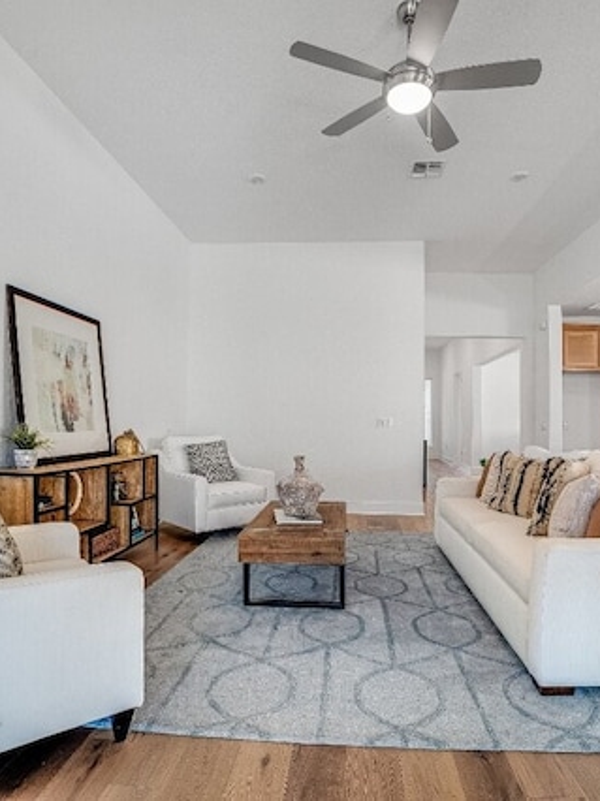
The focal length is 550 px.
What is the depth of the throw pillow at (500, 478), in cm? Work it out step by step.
Edges: (509, 450), (485, 504)
True span ~ 42.8 cm
Span in the image = sqrt((509 - 485)**2 + (504 - 450)**2) = 59 px
Depth = focal length * true span / span in the image = 550 * 42.8 / 59 = 399.0 cm
